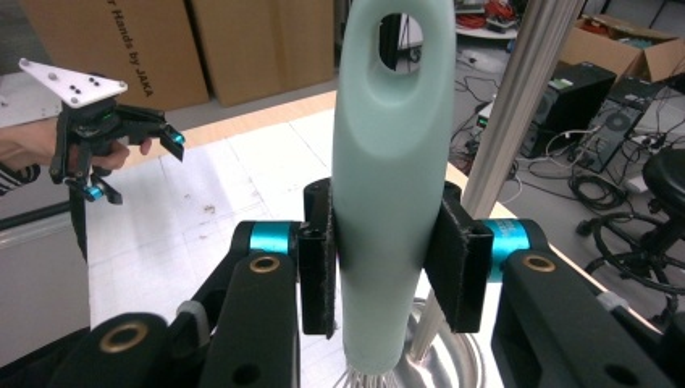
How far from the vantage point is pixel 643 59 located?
77.00 inches

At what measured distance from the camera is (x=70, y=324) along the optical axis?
1066 mm

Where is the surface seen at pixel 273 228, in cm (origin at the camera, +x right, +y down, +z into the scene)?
(-1.6, 0.8, 8.3)

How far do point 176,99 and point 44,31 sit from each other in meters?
0.60

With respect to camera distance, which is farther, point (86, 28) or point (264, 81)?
point (264, 81)

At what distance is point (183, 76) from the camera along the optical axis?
1.90 metres

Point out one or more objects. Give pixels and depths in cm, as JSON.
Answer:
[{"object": "whisk", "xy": [391, 162], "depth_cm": 7.2}]

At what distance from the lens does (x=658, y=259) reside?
114.4cm

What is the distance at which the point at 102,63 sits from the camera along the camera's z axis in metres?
1.67

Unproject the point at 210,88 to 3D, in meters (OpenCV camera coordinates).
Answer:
(-0.781, -0.627, 2.083)

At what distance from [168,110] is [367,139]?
2181 mm

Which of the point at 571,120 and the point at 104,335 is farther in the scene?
the point at 571,120

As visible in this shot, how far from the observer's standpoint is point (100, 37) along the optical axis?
1.61 m

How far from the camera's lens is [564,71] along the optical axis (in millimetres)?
1598

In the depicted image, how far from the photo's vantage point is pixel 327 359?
0.38 m

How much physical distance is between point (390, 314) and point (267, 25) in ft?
6.69

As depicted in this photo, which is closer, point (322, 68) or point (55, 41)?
point (55, 41)

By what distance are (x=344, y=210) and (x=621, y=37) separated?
9.580ft
